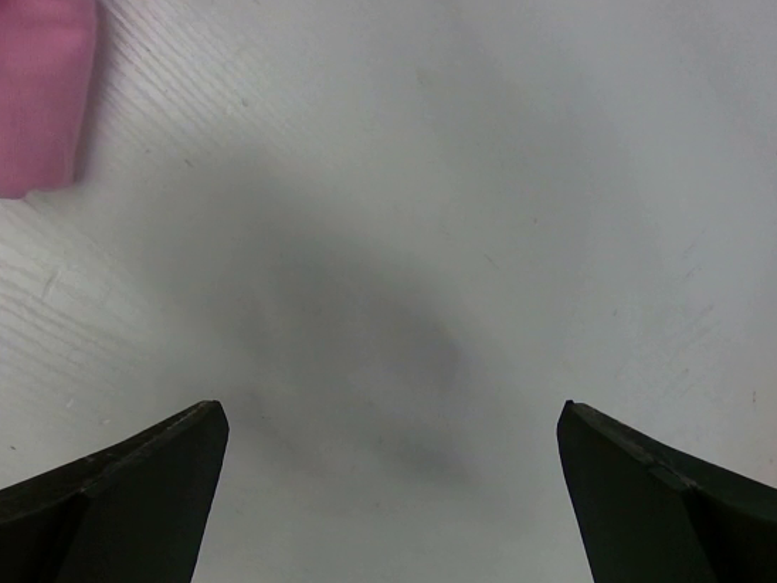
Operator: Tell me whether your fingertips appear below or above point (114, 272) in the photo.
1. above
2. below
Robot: 2
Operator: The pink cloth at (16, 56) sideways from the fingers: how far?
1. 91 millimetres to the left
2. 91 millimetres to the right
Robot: 1
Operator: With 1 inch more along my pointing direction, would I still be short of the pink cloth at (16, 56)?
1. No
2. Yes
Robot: 2
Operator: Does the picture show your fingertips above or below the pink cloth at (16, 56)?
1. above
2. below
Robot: 2
